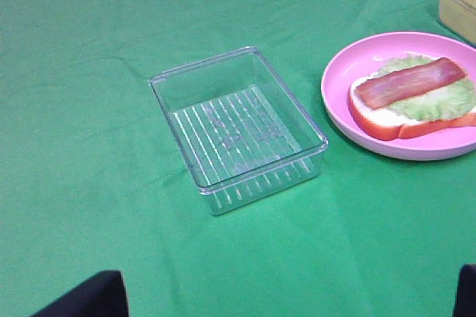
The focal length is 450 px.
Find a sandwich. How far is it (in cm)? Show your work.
Location: (418, 96)
Edges: (348, 107), (474, 84)
Span in the image = sqrt((474 - 348)^2 + (107 - 84)^2) = 128 px
Physical span: about 14.5 cm
Depth = focal length * physical span / span in the image = 450 * 14.5 / 128 = 51.0 cm
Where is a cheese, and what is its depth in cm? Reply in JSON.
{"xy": [467, 16], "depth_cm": 59.3}
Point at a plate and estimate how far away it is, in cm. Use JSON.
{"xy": [363, 56], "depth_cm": 57.3}
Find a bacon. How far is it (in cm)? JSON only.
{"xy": [377, 92], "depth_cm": 50.3}
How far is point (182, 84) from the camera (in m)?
0.528
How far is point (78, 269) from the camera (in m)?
0.408
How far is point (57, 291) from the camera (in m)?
0.395
